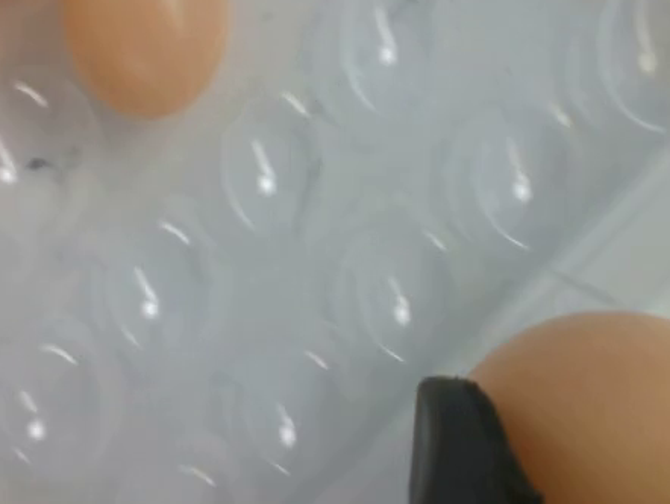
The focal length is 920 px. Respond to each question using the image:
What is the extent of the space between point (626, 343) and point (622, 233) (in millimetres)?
155

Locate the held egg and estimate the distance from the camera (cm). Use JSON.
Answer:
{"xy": [643, 442], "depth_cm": 10.7}

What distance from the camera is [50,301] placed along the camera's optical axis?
0.869 feet

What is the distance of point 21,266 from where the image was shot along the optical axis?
264 millimetres

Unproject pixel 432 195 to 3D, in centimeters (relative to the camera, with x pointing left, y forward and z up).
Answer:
(-2.8, 26.2, 1.6)

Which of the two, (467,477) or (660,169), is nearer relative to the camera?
(467,477)

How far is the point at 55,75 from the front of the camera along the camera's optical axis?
25.9 cm

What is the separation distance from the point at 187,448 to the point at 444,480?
7.62 inches

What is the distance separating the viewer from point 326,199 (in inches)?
10.31

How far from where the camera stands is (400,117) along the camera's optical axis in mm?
260

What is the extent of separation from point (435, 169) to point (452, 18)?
0.136 ft

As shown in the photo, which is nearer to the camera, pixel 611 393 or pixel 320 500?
pixel 611 393

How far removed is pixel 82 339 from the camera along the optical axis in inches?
10.46

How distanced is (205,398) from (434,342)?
6.8 cm

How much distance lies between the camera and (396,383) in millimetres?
267

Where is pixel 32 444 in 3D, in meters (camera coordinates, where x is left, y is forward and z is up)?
(0.089, 0.269, -0.057)

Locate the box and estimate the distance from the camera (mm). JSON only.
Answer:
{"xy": [262, 263], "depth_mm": 263}

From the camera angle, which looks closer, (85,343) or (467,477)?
(467,477)

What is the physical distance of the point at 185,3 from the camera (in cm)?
21.7
